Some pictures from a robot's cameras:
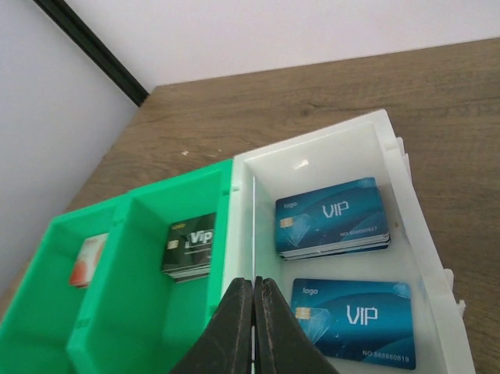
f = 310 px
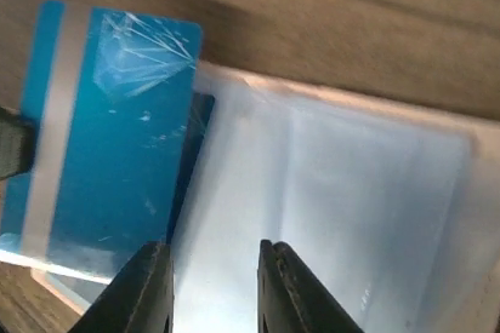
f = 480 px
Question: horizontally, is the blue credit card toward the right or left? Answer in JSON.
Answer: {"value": "left"}

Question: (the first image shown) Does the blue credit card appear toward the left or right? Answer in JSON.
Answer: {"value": "right"}

